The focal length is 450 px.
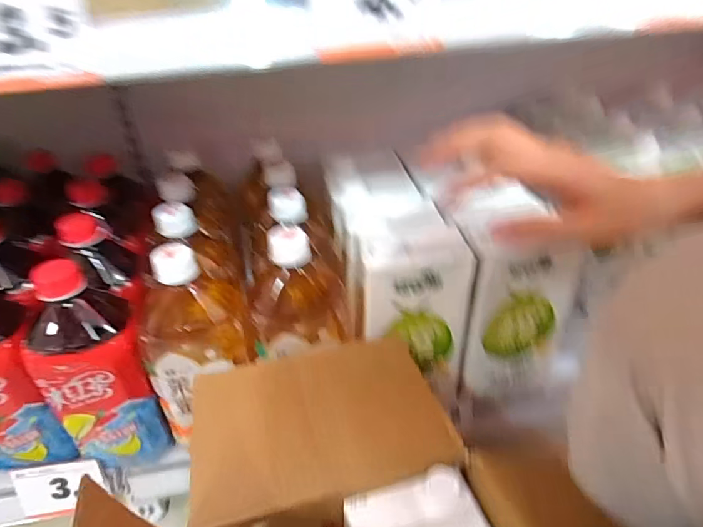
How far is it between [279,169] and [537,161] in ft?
0.88

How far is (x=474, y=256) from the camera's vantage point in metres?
0.38

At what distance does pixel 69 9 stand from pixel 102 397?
28.8cm

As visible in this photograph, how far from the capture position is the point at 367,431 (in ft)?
1.16

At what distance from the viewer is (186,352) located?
1.179ft

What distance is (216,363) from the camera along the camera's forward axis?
1.227ft

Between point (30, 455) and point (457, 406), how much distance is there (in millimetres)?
416

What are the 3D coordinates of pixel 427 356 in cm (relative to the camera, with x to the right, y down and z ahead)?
(7.0, 8.6, 42.3)

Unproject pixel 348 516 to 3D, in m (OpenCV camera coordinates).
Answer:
(-0.002, 0.180, 0.322)

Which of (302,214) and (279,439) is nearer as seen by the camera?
(279,439)

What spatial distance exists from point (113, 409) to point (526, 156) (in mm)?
382

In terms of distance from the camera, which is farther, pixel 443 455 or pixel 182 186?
pixel 182 186

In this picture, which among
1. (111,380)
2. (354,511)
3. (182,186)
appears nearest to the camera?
(354,511)

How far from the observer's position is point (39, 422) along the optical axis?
1.279ft

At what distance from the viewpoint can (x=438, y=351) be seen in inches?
16.81

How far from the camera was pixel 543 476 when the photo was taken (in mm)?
373

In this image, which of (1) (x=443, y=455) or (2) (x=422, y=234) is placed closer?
(1) (x=443, y=455)

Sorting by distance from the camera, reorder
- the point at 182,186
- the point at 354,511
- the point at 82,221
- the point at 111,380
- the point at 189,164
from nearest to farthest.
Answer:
the point at 354,511 < the point at 111,380 < the point at 82,221 < the point at 182,186 < the point at 189,164

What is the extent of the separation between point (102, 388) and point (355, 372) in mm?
209

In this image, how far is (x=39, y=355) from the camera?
13.30 inches

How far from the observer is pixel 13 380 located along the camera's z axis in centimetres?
35.9

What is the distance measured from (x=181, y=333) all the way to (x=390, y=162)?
30.6 centimetres

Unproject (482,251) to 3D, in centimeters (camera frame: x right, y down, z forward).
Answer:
(11.2, -1.0, 39.1)
